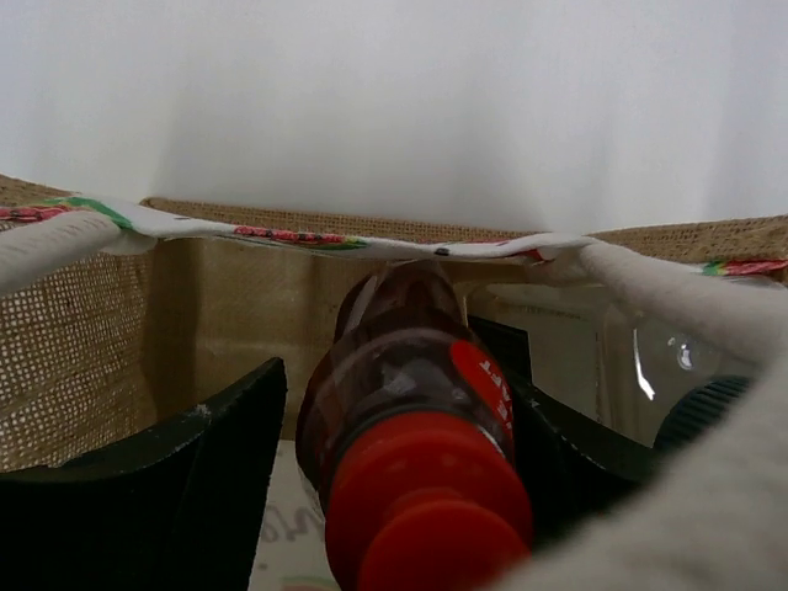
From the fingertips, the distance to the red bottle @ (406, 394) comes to 0.06 meters.
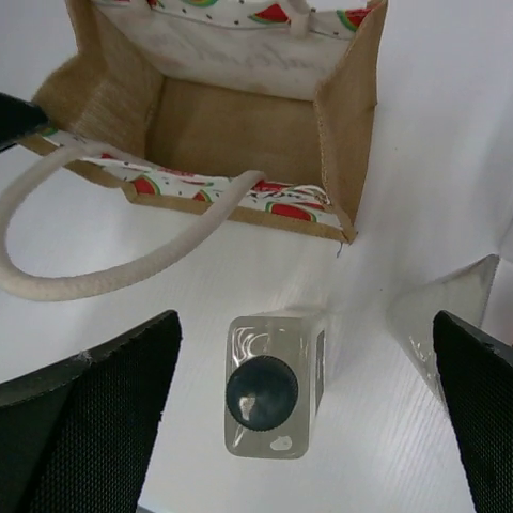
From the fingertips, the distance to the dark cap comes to 0.07 meters.
